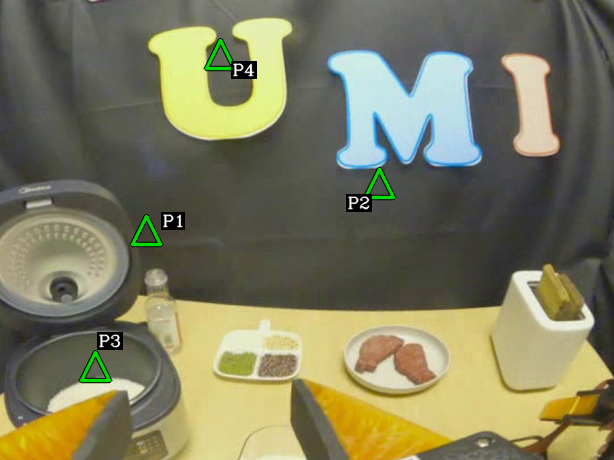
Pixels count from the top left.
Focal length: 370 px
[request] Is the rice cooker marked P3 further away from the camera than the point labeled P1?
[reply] No.
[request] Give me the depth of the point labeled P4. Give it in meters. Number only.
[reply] 0.78
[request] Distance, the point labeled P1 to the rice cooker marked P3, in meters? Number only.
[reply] 0.50
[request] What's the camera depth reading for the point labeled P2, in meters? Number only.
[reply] 0.90
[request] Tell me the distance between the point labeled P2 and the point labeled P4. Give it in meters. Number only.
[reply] 0.54
